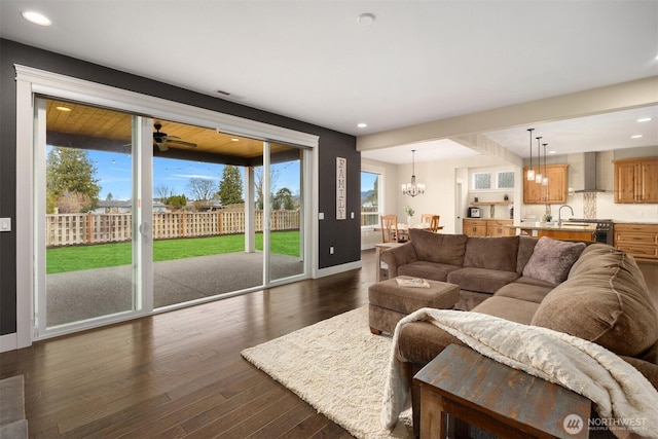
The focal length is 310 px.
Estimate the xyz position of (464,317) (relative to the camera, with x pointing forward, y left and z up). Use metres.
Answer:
(1.47, -0.64, -0.46)

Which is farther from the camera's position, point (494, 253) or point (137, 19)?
point (494, 253)

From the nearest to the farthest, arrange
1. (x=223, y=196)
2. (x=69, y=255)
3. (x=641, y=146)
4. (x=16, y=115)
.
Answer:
(x=16, y=115) < (x=69, y=255) < (x=641, y=146) < (x=223, y=196)

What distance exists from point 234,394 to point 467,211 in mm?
9176

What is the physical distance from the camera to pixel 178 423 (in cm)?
179

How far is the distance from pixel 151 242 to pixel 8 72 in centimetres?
188

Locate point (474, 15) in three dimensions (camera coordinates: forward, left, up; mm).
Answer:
(2279, -1065, 1490)

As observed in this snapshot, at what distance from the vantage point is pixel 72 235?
3.11 metres

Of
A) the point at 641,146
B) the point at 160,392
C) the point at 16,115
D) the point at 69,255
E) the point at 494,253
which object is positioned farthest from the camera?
the point at 641,146

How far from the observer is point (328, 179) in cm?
561

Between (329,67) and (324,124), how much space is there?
2217mm

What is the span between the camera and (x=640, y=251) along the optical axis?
6.84 meters

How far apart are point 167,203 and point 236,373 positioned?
311 inches

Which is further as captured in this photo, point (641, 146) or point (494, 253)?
point (641, 146)

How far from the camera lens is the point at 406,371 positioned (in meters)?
1.63

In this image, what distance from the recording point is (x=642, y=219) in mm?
7254

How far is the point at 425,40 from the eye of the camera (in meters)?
2.62

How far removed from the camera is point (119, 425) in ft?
5.82

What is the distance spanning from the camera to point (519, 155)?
8.16 metres

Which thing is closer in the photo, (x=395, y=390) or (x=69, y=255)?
(x=395, y=390)

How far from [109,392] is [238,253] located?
262 inches

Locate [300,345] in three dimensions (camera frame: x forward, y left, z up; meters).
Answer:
(2.72, 0.25, -1.11)

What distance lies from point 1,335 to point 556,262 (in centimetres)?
513
